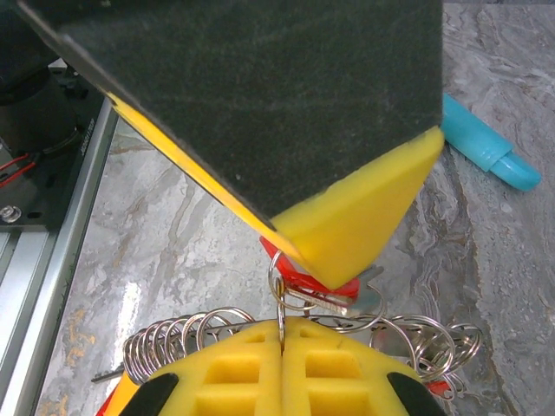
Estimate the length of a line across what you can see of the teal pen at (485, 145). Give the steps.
True size ≈ 3.3 cm
Edges: (472, 162), (496, 132)
Size in pixels = √((496 − 472)² + (162 − 132)²) = 38 px
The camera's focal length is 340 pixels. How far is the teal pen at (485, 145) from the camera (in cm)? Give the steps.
Distance = focal length × true size ÷ size in pixels = 340 × 3.3 ÷ 38 = 29.5 cm
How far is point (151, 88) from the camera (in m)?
0.042
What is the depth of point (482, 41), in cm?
44.7
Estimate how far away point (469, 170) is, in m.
0.325
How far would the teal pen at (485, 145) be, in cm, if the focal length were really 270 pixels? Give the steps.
Distance = focal length × true size ÷ size in pixels = 270 × 3.3 ÷ 38 = 23.4 cm
